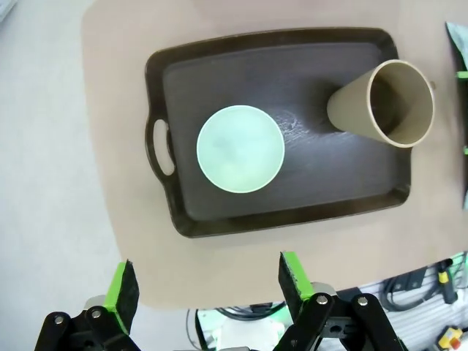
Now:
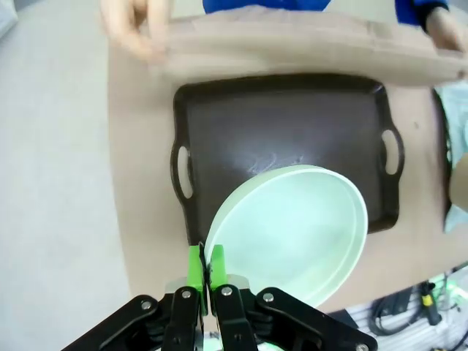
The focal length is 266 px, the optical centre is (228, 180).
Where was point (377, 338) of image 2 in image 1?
[388, 313]
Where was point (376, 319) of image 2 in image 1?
[388, 294]
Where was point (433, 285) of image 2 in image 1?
[450, 261]
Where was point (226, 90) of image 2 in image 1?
[203, 53]
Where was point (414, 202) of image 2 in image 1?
[430, 174]
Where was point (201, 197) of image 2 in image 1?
[183, 172]
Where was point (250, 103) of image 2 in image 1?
[232, 65]
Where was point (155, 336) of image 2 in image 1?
on the gripper
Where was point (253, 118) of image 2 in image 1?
[236, 81]
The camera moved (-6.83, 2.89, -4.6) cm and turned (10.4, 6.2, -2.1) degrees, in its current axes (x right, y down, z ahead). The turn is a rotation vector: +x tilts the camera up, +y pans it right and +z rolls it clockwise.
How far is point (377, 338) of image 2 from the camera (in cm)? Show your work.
Match in image 1: (388, 313)
Lens distortion: too large to triangulate
Depth by eye ≈ 61.6 cm
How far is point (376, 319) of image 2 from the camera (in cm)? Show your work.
Match in image 1: (388, 294)
Lens distortion: too large to triangulate
Depth by eye ≈ 60.4 cm
